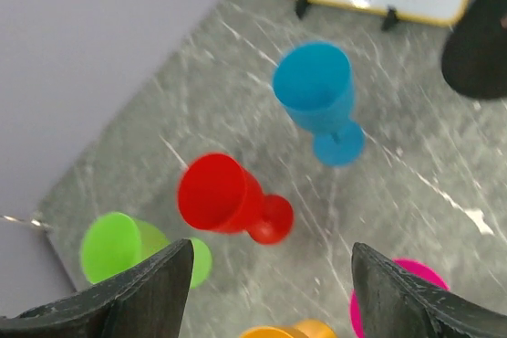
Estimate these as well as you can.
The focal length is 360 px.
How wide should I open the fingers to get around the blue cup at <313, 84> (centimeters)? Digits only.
7.1
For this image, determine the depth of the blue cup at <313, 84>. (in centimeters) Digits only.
42.7
